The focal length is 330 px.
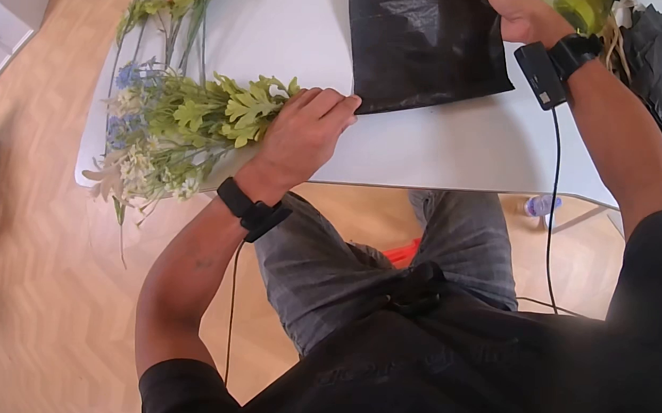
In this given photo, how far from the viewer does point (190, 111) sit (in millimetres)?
334

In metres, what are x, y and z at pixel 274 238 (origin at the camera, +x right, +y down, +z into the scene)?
(-0.102, 0.059, 0.588)

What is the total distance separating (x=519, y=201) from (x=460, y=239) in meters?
0.645

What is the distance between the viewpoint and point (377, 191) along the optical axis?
43.94 inches

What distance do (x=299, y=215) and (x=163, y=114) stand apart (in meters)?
0.330

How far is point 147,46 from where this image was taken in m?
0.452

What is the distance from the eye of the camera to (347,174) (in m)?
0.368

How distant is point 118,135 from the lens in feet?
1.067

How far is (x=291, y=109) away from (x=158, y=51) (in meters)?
0.306

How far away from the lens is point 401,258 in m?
0.921

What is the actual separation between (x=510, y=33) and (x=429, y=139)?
0.166 meters

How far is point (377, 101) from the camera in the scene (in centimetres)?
36.6

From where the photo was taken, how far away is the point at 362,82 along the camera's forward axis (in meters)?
0.401

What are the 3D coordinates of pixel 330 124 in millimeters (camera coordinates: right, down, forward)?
(-1, -84, 328)

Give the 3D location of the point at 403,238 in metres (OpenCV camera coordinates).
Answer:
(0.244, 0.110, 1.094)

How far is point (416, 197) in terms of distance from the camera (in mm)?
1053

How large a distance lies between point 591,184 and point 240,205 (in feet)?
1.475
